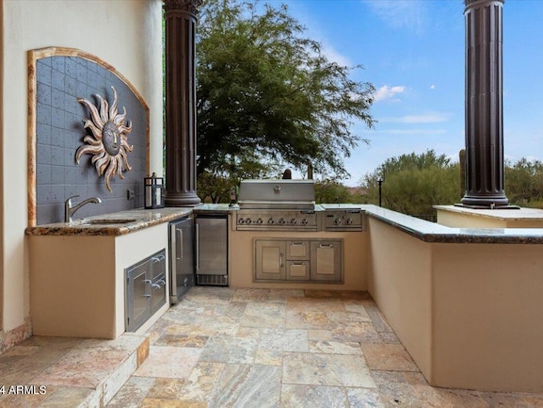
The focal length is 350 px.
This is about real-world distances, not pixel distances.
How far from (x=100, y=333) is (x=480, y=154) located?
4163mm

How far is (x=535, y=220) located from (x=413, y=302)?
1.92 metres

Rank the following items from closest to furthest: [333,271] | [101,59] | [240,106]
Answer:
[101,59], [333,271], [240,106]

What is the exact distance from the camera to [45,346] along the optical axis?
7.07 feet

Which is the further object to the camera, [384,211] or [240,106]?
[240,106]

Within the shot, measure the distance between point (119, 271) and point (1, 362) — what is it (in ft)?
2.40

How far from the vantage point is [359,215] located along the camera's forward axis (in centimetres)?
381

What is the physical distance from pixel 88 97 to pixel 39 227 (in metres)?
1.20

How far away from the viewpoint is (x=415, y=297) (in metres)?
2.14

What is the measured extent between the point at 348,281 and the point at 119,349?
2444mm

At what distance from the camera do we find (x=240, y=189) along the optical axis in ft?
13.1

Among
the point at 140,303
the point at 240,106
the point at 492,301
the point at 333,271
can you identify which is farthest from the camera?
the point at 240,106

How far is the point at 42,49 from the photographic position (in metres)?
2.39

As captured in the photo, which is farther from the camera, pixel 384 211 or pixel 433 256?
pixel 384 211

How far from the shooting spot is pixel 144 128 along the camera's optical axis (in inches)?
158

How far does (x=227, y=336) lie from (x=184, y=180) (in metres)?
2.02

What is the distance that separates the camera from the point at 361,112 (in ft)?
19.2

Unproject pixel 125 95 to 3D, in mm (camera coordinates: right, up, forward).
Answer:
(-1447, 1074, 3550)

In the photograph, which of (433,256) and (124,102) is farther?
(124,102)

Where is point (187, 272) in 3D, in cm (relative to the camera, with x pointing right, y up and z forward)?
(-87, -71, 370)

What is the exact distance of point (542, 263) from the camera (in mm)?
1778

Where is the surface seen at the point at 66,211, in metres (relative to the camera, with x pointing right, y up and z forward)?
(-1.47, -0.05, 2.57)

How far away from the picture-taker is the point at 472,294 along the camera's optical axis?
1.84 m
